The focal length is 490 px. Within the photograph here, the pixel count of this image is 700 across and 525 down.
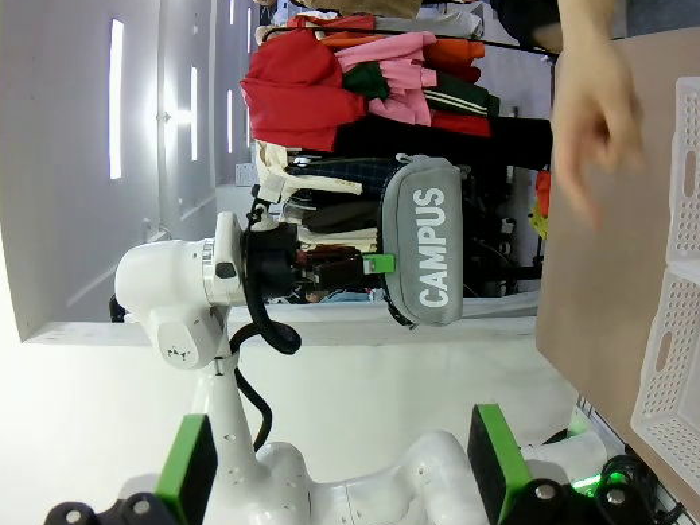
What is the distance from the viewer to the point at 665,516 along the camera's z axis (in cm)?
63.6

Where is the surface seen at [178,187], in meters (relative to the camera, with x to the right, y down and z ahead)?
(-1.552, -0.687, 4.232)

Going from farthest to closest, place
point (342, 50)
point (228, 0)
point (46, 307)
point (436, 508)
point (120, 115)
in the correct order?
1. point (228, 0)
2. point (120, 115)
3. point (46, 307)
4. point (342, 50)
5. point (436, 508)

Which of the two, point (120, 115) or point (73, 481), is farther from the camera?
point (120, 115)

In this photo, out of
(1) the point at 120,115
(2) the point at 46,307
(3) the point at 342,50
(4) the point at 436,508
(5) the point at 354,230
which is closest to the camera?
(4) the point at 436,508

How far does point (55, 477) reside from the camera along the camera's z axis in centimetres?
189.6

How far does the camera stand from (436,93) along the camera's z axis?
1.659 m

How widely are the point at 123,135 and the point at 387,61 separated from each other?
82.93 inches

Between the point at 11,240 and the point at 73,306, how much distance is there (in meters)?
0.671

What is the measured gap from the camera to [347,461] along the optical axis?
202.3 cm

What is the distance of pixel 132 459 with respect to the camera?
6.207 feet

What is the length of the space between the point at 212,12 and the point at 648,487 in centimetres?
585.9

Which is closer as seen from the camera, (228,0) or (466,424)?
(466,424)

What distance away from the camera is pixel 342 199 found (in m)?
1.849

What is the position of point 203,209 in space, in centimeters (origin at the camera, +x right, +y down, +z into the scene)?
(-158.8, -58.8, 516.6)

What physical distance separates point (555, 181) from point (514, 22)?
3.674ft

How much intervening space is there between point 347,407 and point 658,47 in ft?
5.735

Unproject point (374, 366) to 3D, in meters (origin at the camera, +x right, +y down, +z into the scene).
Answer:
(0.102, 0.419, 1.943)

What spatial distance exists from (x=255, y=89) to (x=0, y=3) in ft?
3.935

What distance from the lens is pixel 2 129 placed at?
1.609m

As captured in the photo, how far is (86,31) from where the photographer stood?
225.9cm

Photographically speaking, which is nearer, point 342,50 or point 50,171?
point 342,50

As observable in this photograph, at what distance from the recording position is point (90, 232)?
8.309 ft
